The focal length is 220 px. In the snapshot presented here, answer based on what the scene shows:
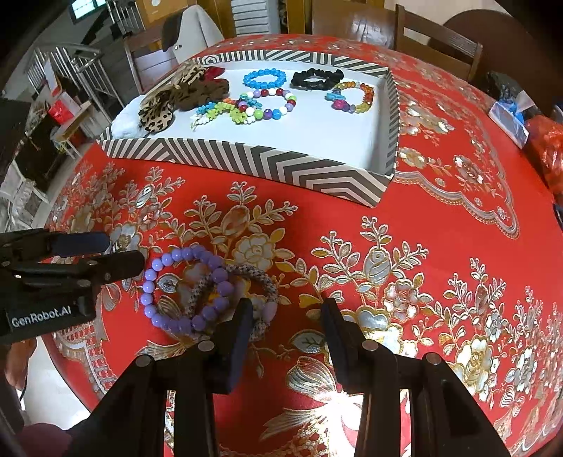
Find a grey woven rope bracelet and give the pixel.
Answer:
(247, 274)

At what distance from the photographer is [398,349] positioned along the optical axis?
113 millimetres

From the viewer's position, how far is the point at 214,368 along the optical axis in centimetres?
6.5

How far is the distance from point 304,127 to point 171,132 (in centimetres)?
15.2

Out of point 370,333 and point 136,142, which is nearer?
point 370,333

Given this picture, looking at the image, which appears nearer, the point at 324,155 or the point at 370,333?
the point at 370,333

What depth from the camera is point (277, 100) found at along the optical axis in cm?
20.6

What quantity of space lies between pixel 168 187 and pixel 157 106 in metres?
0.13

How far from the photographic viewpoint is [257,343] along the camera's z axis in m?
0.12

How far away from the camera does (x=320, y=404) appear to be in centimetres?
10.5

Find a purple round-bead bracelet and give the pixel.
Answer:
[186, 291]

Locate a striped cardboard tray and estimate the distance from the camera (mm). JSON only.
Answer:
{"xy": [267, 165], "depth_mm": 142}

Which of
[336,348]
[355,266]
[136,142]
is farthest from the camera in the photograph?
[136,142]

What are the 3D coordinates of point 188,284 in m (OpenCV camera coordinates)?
(-0.065, 0.024, 0.137)

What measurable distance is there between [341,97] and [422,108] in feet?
0.41

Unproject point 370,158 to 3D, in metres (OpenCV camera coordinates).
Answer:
(0.074, -0.078, 0.164)

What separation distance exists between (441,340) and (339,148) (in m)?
0.17

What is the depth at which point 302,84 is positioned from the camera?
203mm

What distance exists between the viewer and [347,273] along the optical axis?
134mm

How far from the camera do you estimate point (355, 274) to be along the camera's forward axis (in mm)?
133
